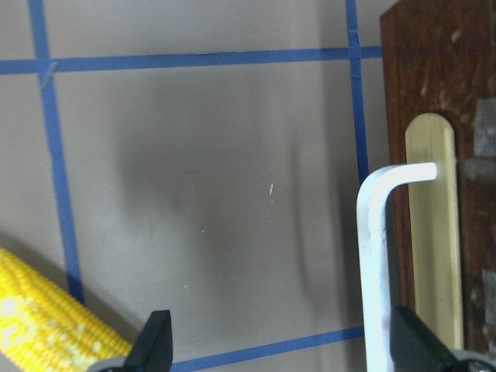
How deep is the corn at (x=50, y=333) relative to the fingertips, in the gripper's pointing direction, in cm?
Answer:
6.0cm
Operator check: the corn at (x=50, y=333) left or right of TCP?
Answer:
Left
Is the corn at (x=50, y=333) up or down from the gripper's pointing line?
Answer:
Down
